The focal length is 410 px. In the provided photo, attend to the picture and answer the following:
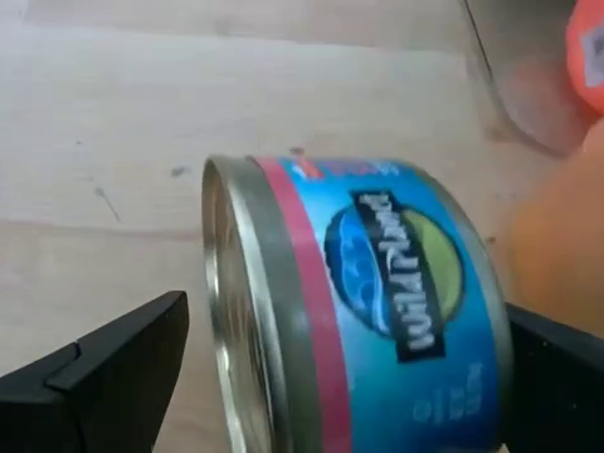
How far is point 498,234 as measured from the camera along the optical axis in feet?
0.553

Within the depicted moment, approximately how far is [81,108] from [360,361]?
0.148 meters

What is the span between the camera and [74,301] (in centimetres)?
13.3

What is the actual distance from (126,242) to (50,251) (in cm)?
2.6

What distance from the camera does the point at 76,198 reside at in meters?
0.144

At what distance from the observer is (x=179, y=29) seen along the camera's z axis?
0.174 meters

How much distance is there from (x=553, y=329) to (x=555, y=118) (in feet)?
0.488

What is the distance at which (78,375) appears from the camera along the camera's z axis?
60 millimetres

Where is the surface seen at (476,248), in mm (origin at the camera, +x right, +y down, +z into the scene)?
(33, 4, 78)

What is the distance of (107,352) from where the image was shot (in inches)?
2.67

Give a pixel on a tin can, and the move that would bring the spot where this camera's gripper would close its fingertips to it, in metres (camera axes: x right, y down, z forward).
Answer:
[376,302], offset (0.009, -0.008, -0.042)

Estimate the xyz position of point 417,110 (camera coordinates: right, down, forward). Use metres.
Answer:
(0.050, -0.051, 0.181)

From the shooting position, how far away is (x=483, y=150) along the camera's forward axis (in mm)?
181

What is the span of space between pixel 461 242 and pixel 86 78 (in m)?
0.156

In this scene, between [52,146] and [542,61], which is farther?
[542,61]

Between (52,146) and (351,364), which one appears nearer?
(351,364)

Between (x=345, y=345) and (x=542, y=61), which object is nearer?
(x=345, y=345)

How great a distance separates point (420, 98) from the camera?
0.184 metres
